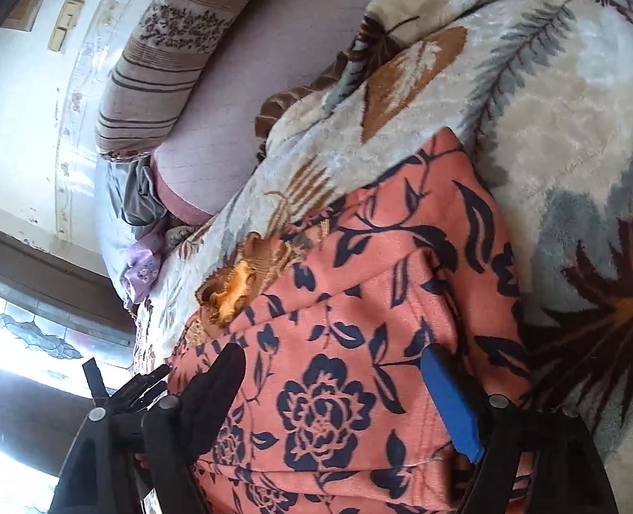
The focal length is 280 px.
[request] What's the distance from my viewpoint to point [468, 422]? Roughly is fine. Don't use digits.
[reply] six centimetres
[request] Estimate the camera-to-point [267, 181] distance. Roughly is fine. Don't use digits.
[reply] thirty-three centimetres
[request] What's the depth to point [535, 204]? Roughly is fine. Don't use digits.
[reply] ten centimetres
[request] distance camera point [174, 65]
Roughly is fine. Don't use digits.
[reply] twenty-six centimetres
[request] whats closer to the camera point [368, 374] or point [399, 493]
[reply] point [399, 493]
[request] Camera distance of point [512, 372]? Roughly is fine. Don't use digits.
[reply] eight centimetres
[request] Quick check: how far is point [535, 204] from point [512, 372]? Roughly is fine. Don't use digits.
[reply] eight centimetres
